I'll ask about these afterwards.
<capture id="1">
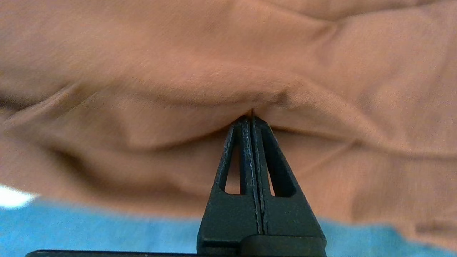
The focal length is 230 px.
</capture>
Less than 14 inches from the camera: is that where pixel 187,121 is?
yes
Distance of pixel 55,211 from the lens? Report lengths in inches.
6.2
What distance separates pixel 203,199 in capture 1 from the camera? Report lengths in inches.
6.2
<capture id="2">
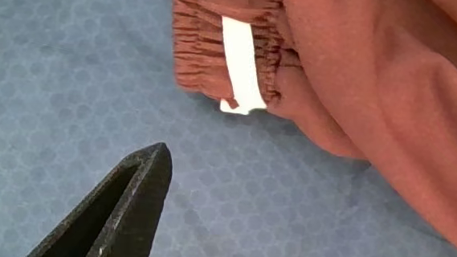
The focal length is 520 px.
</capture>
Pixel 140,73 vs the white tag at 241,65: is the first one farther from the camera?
yes
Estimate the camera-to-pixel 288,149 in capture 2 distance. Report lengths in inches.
9.2
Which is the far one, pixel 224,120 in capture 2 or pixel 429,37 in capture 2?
pixel 224,120 in capture 2
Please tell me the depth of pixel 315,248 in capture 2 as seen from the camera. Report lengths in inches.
8.9
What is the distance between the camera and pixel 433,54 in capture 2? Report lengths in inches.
7.5
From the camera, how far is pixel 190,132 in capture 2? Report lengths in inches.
9.2
